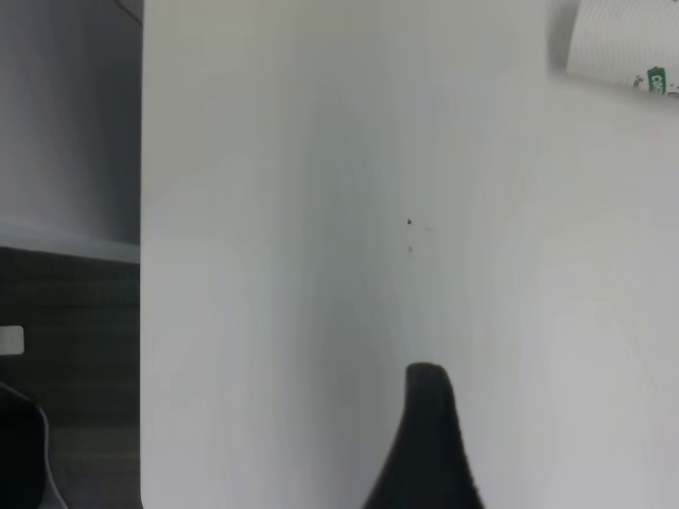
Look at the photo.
The spot at pixel <303, 375> has a depth from the camera of 50 cm.
A straight line from the spot at pixel <102, 363> to the cup at <621, 48> would be 136 cm long.
The cup at <621, 48> appears at a camera distance of 44 cm.
When the spot at pixel <278, 49> and the spot at pixel <102, 363> are compared by camera distance, the farther is the spot at pixel <102, 363>.
Comparing how far the spot at pixel <3, 293> and the spot at pixel <289, 227> are from the camera, the farther is the spot at pixel <3, 293>.
The camera is separated from the spot at pixel <263, 239> by 52 cm.
